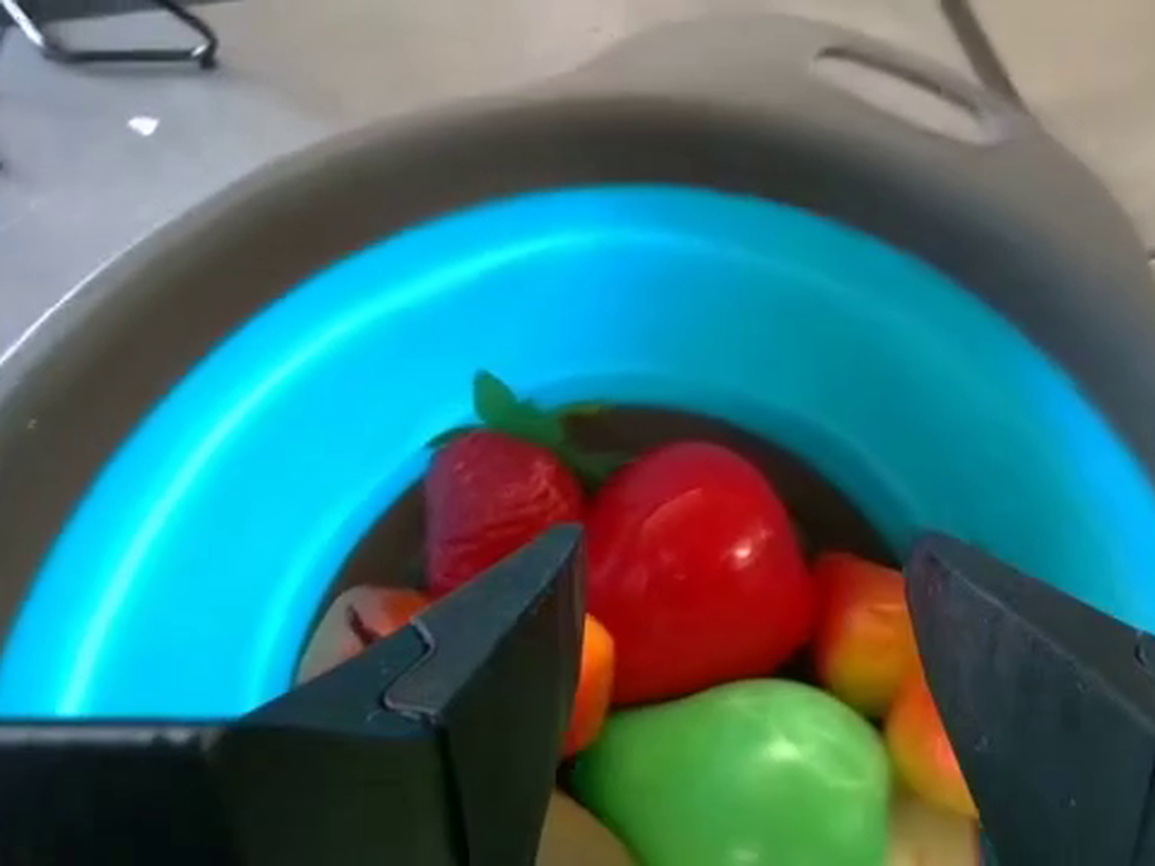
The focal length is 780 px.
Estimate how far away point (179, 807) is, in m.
0.04
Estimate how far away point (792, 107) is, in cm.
12.7
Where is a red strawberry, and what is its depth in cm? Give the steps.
Pixel: (504, 491)
Edges: (427, 528), (557, 457)
Span in the image = sqrt((557 - 427)^2 + (528 - 457)^2) = 148 px
Real span ≈ 2.9 cm
Distance = focal length * real span / span in the image = 780 * 2.9 / 148 = 15.3 cm
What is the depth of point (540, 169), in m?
0.13
